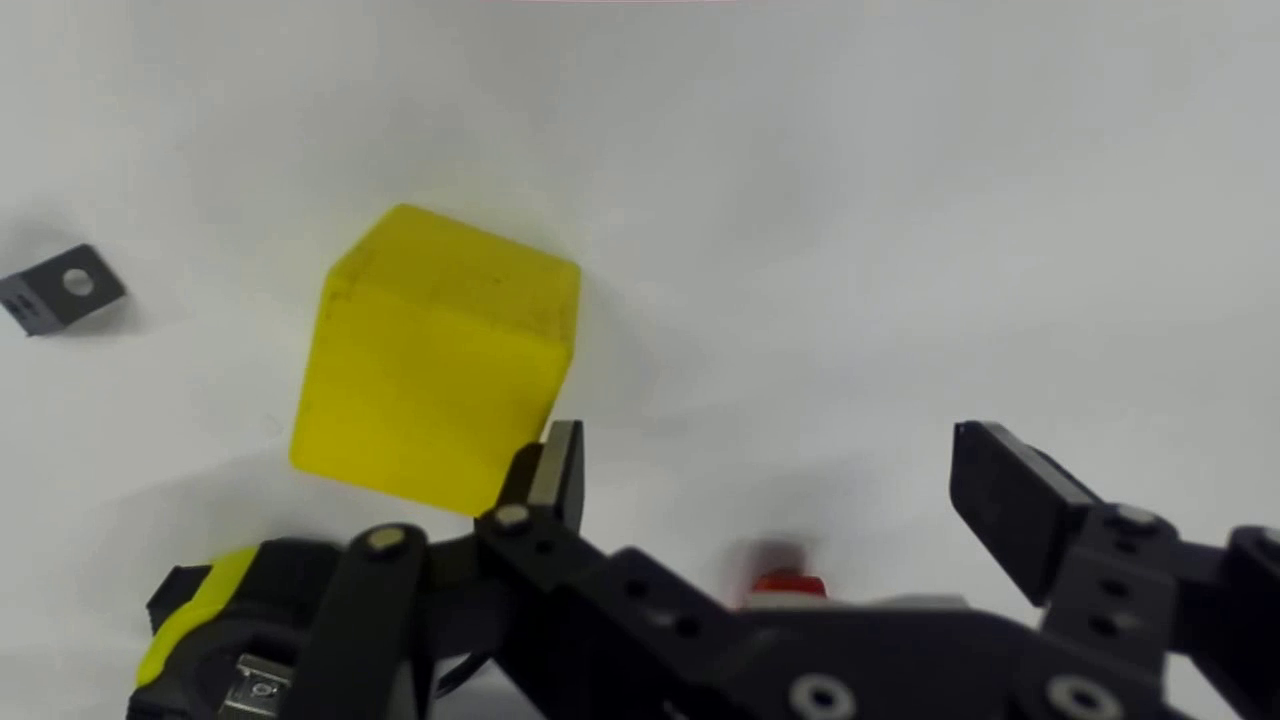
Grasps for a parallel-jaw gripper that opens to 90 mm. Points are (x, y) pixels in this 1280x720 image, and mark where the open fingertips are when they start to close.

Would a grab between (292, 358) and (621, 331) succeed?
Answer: Yes

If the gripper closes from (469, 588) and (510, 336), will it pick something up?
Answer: No

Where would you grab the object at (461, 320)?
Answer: [[305, 299], [591, 389]]

